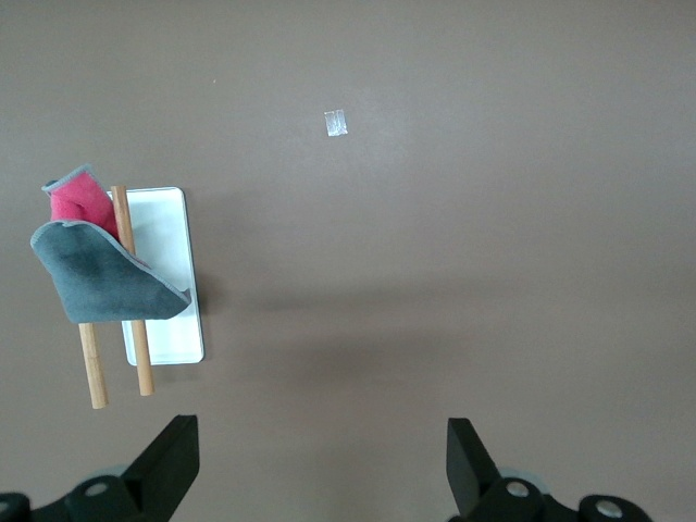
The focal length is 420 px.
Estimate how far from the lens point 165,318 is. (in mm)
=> roughly 463 mm
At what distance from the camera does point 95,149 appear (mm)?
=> roughly 551 mm
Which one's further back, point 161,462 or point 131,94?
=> point 131,94
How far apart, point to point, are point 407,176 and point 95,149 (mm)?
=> roughly 412 mm
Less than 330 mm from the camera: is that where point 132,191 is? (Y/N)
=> N
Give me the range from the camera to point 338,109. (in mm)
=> roughly 536 mm
